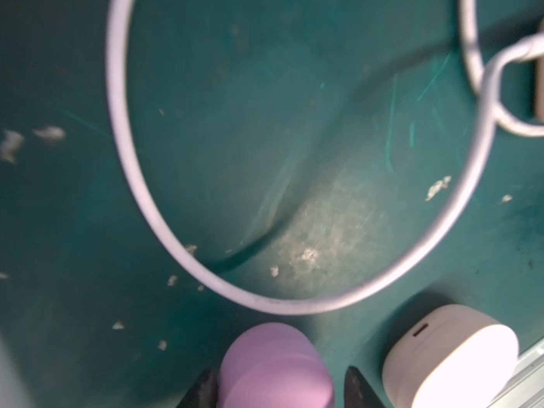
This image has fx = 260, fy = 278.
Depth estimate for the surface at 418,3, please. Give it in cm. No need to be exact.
9 centimeters.
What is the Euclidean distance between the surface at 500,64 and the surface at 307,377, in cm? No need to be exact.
12 centimeters.
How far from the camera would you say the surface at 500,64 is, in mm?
91 millimeters.
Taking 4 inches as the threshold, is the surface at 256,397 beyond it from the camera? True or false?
False.
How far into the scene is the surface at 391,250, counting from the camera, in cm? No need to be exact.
11 centimeters.
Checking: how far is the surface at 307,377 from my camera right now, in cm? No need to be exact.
7 centimeters.
